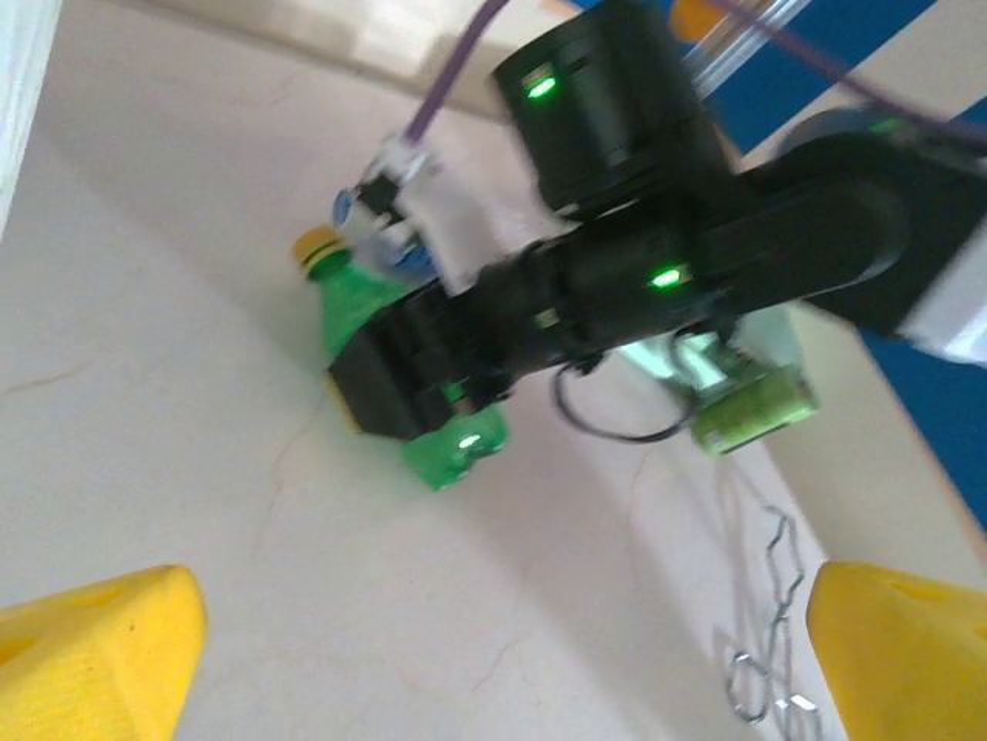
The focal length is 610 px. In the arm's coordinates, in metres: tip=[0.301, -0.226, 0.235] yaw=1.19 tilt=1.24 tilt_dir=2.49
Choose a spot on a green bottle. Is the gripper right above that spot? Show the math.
Green bottle: pixel (355, 292)
Going straight down, the gripper lands: below the picture
Offset right in the picture ≈ 0.022 m
Offset up in the picture ≈ 0.227 m
Picture right, in the arm's axes = (cos(yaw), sin(yaw)) = (cos(1.19), sin(1.19)) = (0.372, 0.928)
Picture up, in the arm's axes = (-sin(yaw), cos(yaw)) = (-0.928, 0.372)
Move = offset right × picture right + offset up × picture up = 0.022 × (0.372, 0.928) + 0.227 × (-0.928, 0.372) = (-0.202, 0.105) m
Goal = tip + move = (0.301, -0.226) + (-0.202, 0.105) = (0.099, -0.121) m
Distance to move = √((-0.202)² + 0.105²) = 0.228 m
Lined up (within 0.02 m)? 0.228 ≥ 0.02, so no
